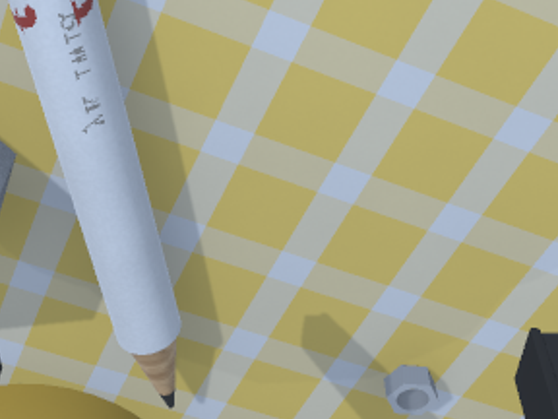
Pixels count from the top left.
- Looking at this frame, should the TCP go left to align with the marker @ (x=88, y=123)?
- yes
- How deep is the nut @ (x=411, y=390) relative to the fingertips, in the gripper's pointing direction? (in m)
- about 0.046 meters
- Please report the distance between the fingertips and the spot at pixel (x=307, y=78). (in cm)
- about 5.2 centimeters
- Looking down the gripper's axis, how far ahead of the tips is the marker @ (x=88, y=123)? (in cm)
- about 3.8 centimeters
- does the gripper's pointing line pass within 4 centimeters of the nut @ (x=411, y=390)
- no
